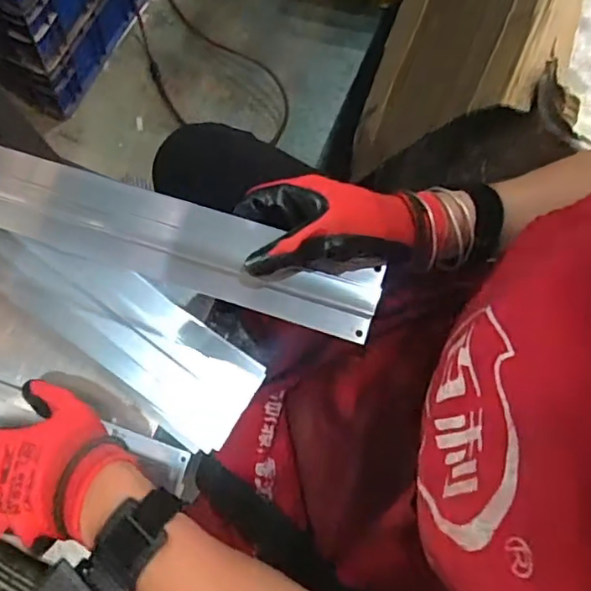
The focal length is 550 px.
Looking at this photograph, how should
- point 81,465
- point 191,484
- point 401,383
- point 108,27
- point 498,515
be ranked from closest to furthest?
point 498,515
point 81,465
point 401,383
point 191,484
point 108,27

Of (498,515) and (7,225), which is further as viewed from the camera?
(7,225)

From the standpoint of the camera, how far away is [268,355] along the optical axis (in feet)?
1.73

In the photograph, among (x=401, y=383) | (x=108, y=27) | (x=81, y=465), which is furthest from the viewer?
(x=108, y=27)

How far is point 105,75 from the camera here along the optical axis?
1.10 metres

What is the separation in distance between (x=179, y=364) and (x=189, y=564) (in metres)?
0.19

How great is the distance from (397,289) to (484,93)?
27.1cm

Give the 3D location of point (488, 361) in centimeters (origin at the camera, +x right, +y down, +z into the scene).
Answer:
(10.0, 3.3, 32.2)

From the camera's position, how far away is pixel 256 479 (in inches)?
21.01

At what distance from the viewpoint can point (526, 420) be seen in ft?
0.95

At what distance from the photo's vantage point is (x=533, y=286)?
30.5 centimetres

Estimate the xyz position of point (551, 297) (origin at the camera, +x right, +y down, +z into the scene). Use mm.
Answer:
(121, -1, 292)

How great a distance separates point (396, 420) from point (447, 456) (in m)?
0.13

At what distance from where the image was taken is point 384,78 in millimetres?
932

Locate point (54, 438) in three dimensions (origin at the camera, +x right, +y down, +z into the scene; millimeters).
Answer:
(-178, 104, 401)

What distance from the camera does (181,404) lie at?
0.49 m

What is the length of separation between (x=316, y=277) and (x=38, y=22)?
76.1 cm

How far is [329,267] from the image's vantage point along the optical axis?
409mm

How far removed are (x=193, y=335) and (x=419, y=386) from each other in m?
0.20

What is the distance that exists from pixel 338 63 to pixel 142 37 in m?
0.46

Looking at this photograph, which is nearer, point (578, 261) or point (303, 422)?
point (578, 261)

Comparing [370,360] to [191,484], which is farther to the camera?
[191,484]

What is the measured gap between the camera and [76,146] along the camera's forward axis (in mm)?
1076
